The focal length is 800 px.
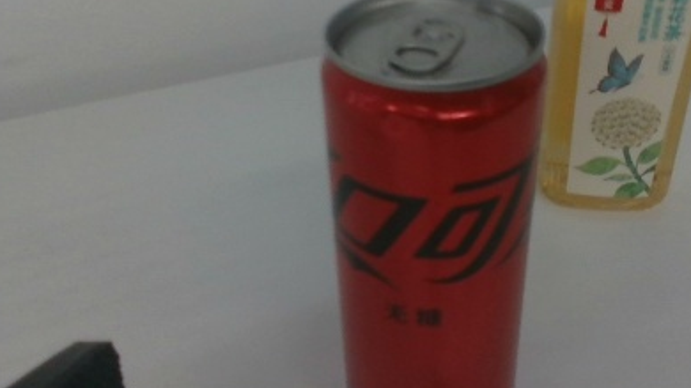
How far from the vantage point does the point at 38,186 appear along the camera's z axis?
418 mm

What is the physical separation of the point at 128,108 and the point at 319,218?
0.503 feet

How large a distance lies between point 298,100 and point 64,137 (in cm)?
12.9

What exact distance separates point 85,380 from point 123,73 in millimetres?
457

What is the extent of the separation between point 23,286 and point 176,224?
0.229 feet

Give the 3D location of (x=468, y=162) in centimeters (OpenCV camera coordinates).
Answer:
(2.9, -0.8, 18.8)

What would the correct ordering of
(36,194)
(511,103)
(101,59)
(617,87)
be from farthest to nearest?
1. (101,59)
2. (36,194)
3. (617,87)
4. (511,103)

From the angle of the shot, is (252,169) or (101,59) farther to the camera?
(101,59)

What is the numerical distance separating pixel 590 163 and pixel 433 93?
191 millimetres

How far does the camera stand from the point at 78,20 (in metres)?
0.515

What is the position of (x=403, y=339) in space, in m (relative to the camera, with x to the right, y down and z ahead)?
(0.016, 0.041, 0.226)

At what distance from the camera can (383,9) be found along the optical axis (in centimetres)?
21.0

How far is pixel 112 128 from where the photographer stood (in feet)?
1.502

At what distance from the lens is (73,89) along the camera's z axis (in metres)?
0.536

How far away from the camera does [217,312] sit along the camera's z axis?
340mm

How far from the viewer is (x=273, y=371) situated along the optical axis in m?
0.314

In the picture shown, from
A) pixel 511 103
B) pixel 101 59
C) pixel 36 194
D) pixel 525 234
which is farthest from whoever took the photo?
pixel 101 59

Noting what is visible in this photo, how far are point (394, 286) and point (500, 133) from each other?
54 mm

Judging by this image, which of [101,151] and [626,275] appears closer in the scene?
[626,275]

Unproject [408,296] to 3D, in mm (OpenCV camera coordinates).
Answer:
(17, 28, 215)

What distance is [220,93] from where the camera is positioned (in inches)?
18.98

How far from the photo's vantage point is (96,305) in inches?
13.69

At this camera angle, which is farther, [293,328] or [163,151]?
[163,151]
